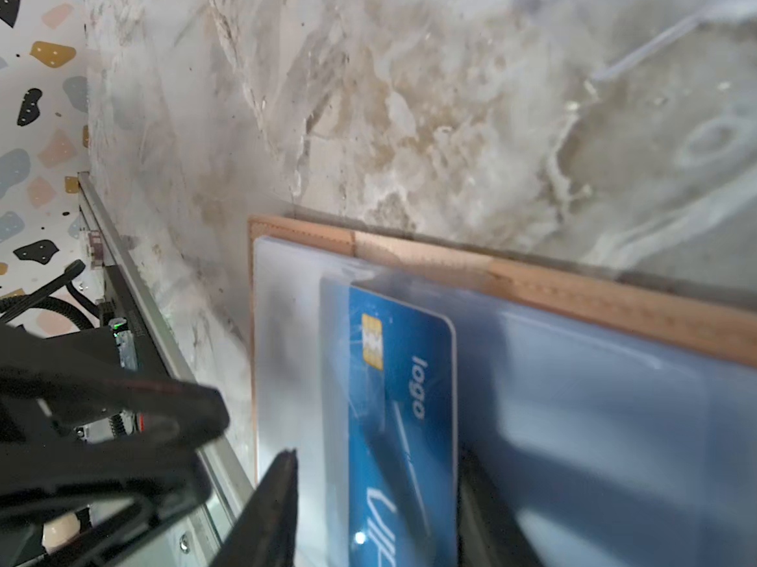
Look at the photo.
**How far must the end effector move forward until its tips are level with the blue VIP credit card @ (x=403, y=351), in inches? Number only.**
0.5

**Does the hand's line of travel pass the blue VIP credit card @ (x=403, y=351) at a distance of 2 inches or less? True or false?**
true

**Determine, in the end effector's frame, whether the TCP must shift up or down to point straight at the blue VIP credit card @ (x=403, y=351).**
up

